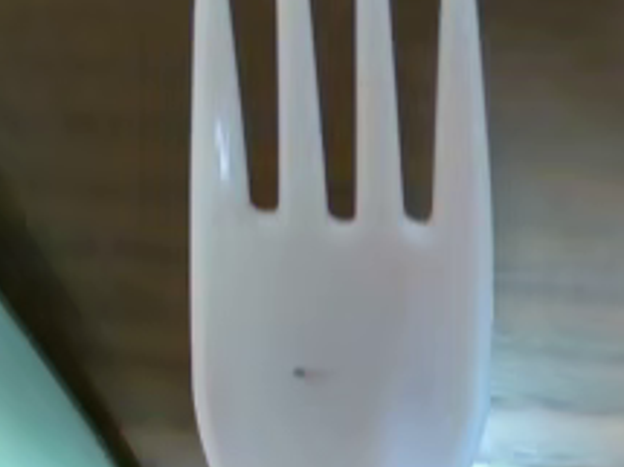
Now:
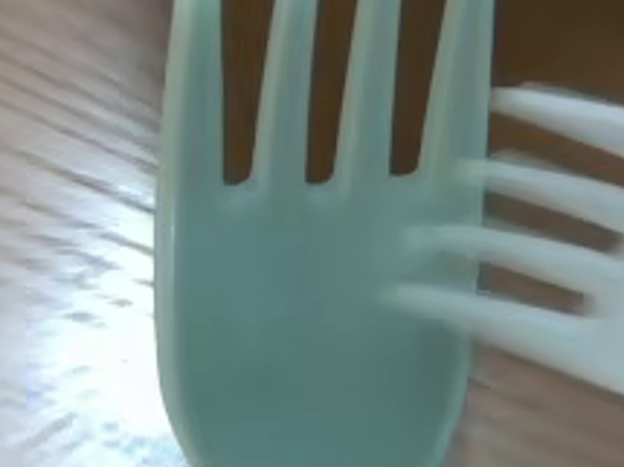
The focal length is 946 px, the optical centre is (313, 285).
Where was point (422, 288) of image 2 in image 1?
moved
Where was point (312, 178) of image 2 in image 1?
moved
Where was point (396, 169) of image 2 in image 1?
moved
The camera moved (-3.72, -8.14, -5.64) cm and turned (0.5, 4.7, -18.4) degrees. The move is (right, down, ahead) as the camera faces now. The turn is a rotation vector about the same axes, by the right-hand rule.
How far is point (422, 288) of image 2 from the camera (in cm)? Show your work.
Same point in image 1: it moved, so can't triangulate
Estimated depth ≈ 10.9 cm
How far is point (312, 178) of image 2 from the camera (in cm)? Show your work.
Same point in image 1: it moved, so can't triangulate
Estimated depth ≈ 11.0 cm
